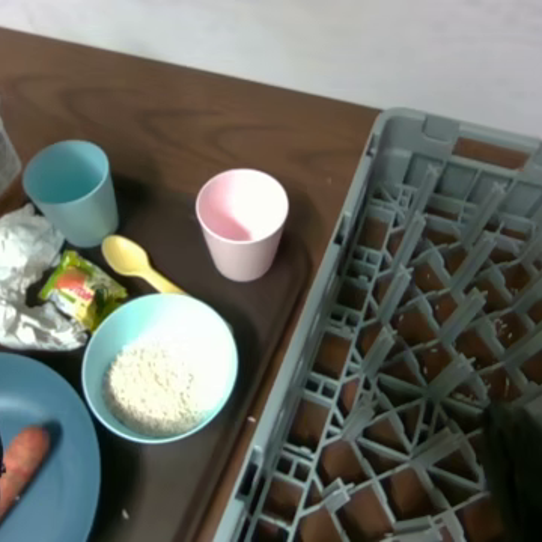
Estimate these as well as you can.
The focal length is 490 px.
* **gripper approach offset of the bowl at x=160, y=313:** 28.8 cm
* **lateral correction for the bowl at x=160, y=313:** left
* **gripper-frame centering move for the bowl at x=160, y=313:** left 6.1 cm / down 13.5 cm
